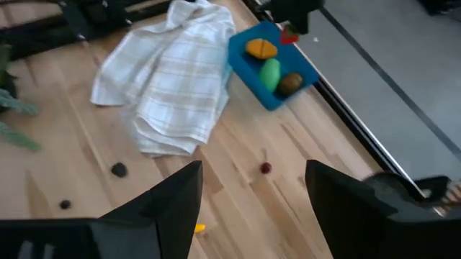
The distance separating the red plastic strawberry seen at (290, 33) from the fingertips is 31.5 cm.
